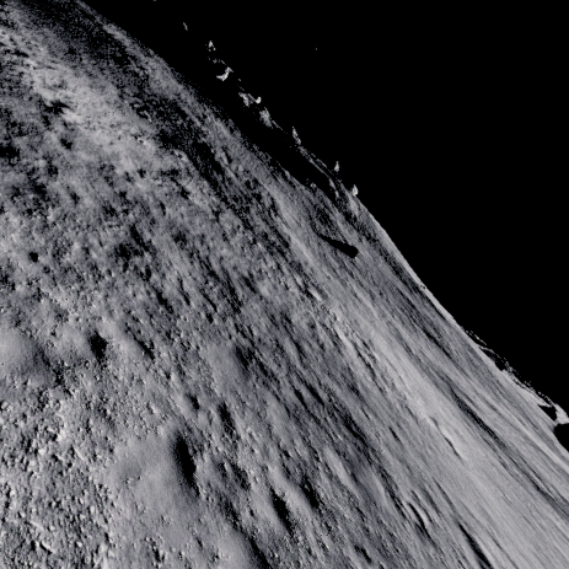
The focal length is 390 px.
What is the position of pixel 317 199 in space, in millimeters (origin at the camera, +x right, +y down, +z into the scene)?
(4665, -12293, 55193)

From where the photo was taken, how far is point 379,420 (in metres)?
14.0

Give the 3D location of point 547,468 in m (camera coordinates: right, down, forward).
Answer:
(20.88, 14.43, 33.51)

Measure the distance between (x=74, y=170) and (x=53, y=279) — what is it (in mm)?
6520

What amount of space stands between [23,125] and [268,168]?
34.9m

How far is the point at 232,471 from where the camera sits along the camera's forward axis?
6796 millimetres

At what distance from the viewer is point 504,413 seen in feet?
138

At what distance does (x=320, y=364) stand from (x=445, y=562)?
6.22 metres

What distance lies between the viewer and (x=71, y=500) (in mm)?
4504

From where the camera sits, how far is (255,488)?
22.5 feet

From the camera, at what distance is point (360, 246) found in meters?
53.5

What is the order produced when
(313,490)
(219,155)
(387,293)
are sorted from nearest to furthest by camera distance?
(313,490), (219,155), (387,293)

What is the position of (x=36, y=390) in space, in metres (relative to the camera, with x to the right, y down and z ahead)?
(-3.25, 1.35, 5.22)

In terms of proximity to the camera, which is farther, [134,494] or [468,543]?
[468,543]

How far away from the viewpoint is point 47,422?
196 inches

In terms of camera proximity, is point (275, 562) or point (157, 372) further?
point (157, 372)

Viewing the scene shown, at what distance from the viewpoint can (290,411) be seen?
9.93 meters

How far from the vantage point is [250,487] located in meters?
6.80

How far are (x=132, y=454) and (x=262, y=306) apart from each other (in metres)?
9.29

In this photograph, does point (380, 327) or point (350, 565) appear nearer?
point (350, 565)

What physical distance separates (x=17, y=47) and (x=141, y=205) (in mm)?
12451

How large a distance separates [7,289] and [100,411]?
8.32 ft

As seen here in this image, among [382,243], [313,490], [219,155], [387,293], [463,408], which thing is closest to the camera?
[313,490]
